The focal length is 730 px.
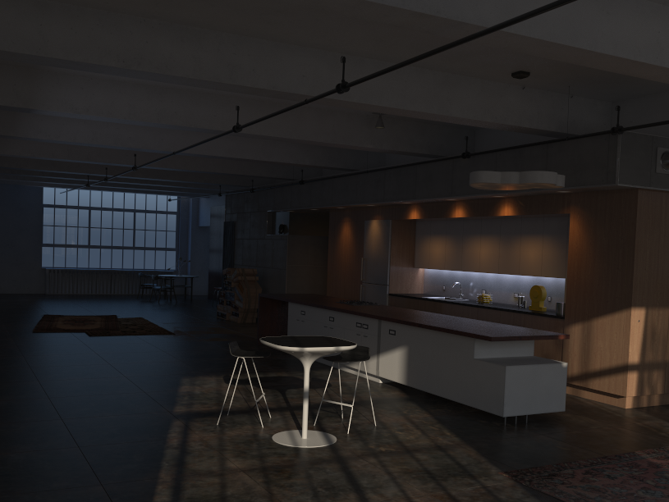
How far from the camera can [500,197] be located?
1097 cm

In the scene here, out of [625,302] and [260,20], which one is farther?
[625,302]

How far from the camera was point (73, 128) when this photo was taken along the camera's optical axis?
40.1 feet

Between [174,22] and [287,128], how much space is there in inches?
153

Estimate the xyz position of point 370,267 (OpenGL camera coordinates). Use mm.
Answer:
(708, -333, -14252)

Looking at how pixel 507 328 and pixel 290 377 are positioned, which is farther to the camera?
pixel 290 377

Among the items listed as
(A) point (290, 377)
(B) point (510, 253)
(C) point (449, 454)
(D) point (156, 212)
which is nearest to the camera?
(C) point (449, 454)

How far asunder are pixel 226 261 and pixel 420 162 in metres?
9.66

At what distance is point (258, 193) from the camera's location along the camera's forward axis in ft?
60.4

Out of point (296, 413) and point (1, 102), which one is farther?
point (1, 102)

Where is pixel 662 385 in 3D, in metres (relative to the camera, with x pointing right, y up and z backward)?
(4.15, -1.71, -9.15)

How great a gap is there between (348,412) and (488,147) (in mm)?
5909

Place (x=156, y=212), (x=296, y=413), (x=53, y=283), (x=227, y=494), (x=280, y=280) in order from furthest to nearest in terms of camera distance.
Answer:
(x=156, y=212) > (x=53, y=283) > (x=280, y=280) > (x=296, y=413) > (x=227, y=494)

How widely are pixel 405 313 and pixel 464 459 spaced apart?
4009 mm

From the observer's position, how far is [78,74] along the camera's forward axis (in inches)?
373

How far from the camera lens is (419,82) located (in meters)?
8.50

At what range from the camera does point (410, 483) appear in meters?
5.69

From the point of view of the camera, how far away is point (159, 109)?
10017 millimetres

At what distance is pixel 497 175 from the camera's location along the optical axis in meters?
8.28

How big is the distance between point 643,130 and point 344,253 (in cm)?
717

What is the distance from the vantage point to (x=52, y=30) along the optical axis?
6637mm

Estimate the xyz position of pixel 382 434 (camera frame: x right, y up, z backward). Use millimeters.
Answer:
(487, -1839, -7210)

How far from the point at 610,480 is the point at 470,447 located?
1335mm
